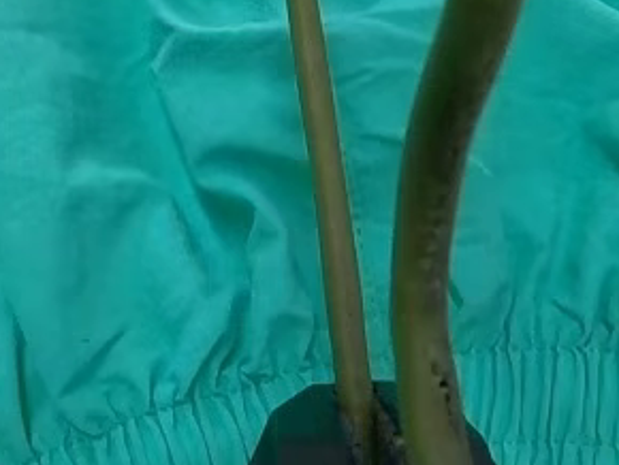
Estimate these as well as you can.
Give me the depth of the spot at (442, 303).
6.6 cm
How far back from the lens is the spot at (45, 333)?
10.2 cm
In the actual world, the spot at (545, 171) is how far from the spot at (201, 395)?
6.2 cm
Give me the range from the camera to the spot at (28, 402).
10.1 cm
